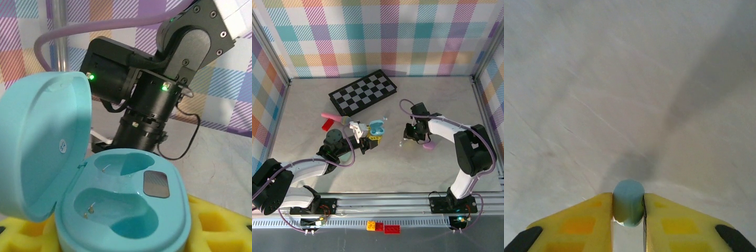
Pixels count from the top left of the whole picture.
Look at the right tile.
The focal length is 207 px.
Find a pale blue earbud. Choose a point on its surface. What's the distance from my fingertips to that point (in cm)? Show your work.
Where the fingertips would meet: pixel (628, 204), depth ≈ 9.3 cm
Pale blue earbud: pixel (629, 202), depth ≈ 9.0 cm
Forward = object depth - fingertip depth = 9.0 - 9.3 = -0.3 cm
Right of the fingertips ≈ 0.0 cm
Down from the fingertips ≈ -0.2 cm
Total distance = √(forward² + right² + down²) = √((-0.3)² + 0.0² + (-0.2)²) = 0.4 cm
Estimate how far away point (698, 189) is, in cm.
10.1
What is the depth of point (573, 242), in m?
0.06
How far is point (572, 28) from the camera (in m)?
0.10
